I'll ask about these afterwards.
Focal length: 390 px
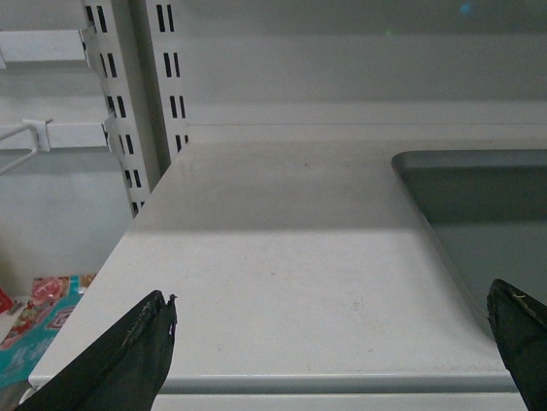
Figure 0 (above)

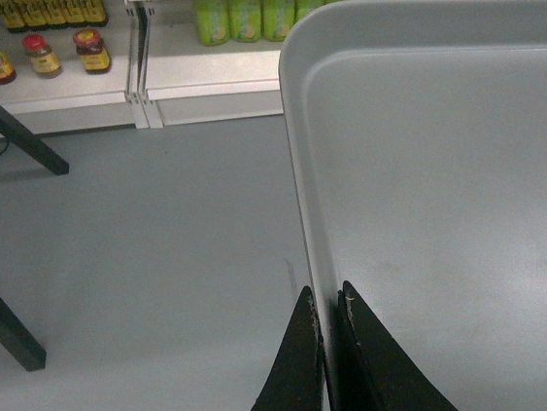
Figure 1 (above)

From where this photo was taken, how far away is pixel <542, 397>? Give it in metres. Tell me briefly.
The camera is 0.092 metres from pixel <542, 397>.

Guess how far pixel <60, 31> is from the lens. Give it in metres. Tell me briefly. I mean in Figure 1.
Pixel <60, 31> sits about 1.329 metres away.

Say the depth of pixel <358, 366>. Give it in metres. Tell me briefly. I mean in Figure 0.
Maybe 0.210 metres.

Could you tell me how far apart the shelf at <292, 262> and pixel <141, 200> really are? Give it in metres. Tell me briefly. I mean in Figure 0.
Close to 0.340 metres.

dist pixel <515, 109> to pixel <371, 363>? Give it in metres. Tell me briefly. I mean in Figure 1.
I get 0.117 metres.

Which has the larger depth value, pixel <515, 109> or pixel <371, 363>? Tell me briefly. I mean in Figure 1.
It would be pixel <515, 109>.

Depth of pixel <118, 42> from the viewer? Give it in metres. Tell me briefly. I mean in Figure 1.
1.300 metres.

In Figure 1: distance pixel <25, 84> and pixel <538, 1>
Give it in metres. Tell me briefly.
Somewhere around 1.346 metres.

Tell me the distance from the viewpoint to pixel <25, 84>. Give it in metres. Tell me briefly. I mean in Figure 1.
I'd estimate 1.172 metres.

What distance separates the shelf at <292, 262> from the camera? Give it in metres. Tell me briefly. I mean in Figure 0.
It's 0.293 metres away.

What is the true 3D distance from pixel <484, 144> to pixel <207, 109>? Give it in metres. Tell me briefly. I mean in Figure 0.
Somewhere around 0.355 metres.

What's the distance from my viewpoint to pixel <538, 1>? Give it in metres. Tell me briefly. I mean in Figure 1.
0.146 metres from the camera.

